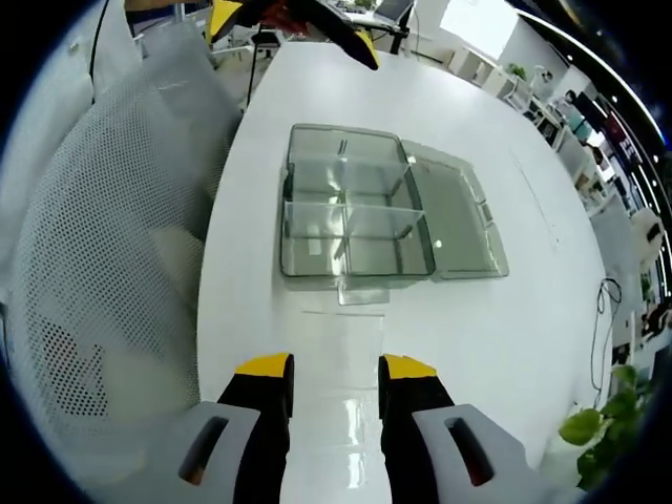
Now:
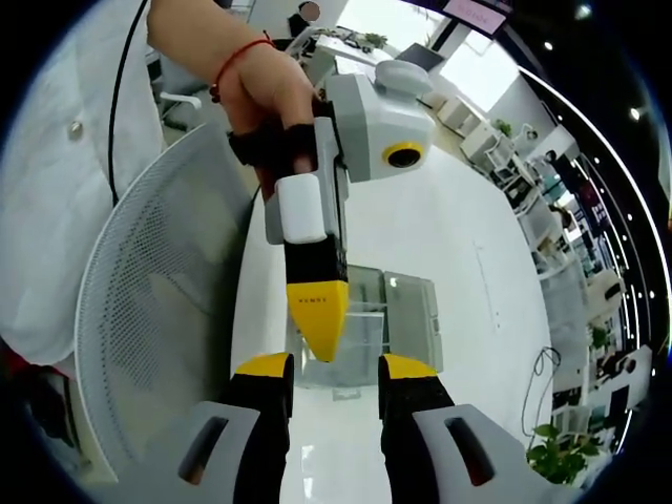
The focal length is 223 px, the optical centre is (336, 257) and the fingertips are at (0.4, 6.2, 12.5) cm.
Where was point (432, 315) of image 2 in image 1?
[477, 201]
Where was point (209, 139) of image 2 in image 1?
[186, 53]
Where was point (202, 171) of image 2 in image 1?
[180, 78]
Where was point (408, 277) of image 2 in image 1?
[435, 152]
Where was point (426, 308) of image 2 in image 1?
[468, 191]
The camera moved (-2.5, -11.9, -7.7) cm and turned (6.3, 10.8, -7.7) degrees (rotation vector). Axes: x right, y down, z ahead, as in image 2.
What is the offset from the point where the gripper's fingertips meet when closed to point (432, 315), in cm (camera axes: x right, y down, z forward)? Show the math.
Same point in image 1: (477, 201)
Lens distortion: too large to triangulate
Depth by eye ≈ 33.8 cm
Right of the camera ≈ 15.9 cm
Down from the camera ≈ 9.7 cm
Offset = (right, down, depth) − fingertips = (15.9, 9.7, 33.8) − (0.4, 6.2, 12.5) = (15.5, 3.5, 21.3) cm
Between the fingers? no
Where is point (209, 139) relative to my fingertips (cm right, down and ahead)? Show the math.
Same point in image 1: (186, 53)
Lens distortion: too large to triangulate
Depth by eye ≈ 20.3 cm
Right of the camera ≈ -14.9 cm
Down from the camera ≈ -13.8 cm
Offset = (right, down, depth) − fingertips = (-14.9, -13.8, 20.3) − (0.4, 6.2, 12.5) = (-15.3, -20.0, 7.8) cm
Between the fingers? no
